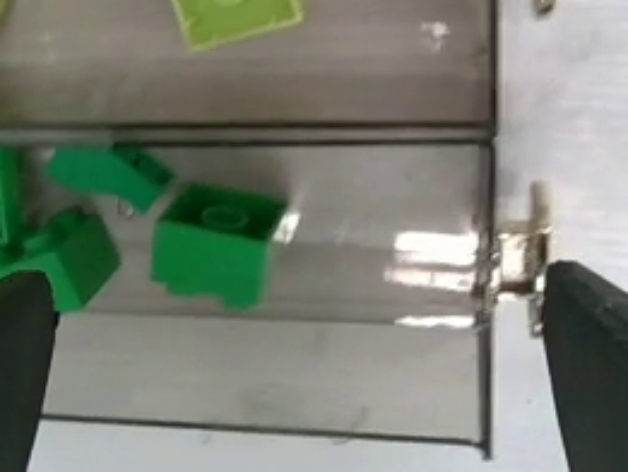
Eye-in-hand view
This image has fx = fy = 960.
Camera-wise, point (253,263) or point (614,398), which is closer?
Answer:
Should be point (614,398).
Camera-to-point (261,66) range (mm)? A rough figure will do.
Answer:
Looks like 272 mm.
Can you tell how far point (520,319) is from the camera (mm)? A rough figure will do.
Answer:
I'd estimate 290 mm.
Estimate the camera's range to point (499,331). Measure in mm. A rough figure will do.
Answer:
Somewhere near 292 mm.
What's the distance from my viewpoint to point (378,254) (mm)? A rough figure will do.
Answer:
That's 289 mm.
